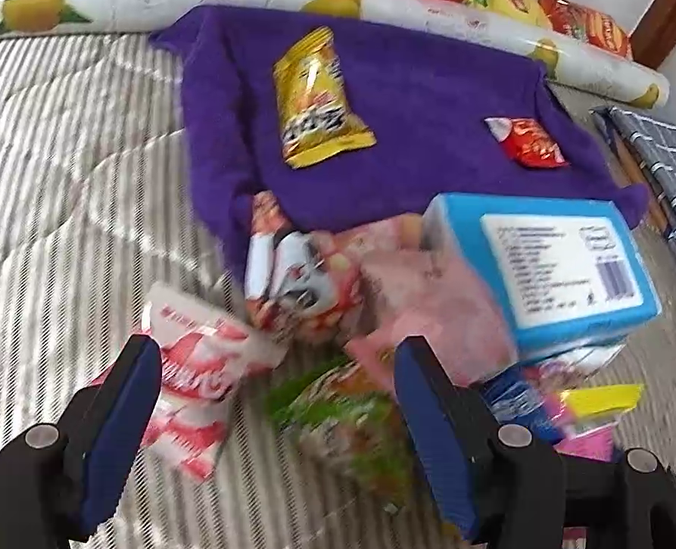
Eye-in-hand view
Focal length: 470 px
As the crow flies, the purple cloth at (x=392, y=124) to the green packet at (x=347, y=419) is 24.1 centimeters.
Looking through the camera, the small red packet at (x=532, y=143) is about 35.0 centimeters away.
Between the purple cloth at (x=392, y=124) and the spot at (x=556, y=226), the more distant from the lens is the purple cloth at (x=392, y=124).
